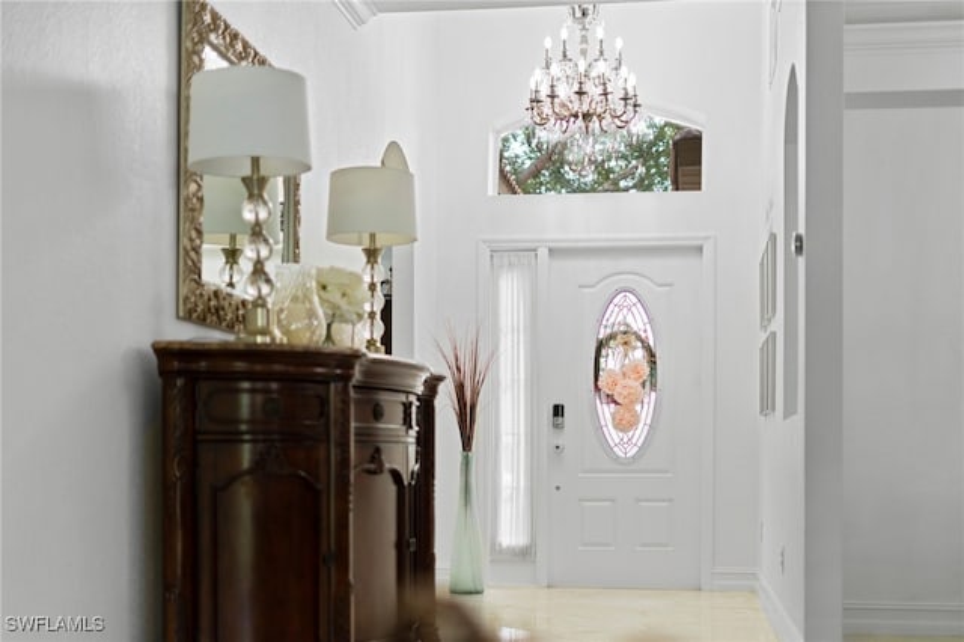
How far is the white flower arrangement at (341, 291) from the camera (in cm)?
367.2
